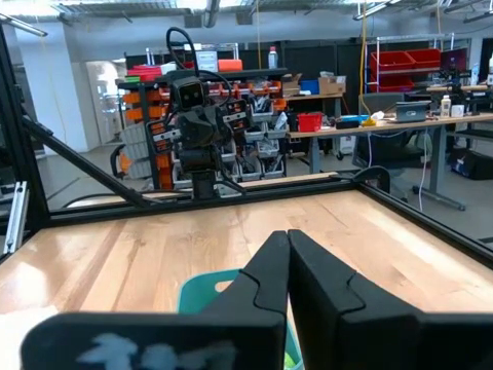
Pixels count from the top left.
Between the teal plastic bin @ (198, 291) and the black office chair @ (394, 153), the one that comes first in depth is the teal plastic bin.
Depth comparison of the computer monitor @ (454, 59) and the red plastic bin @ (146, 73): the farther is the computer monitor.
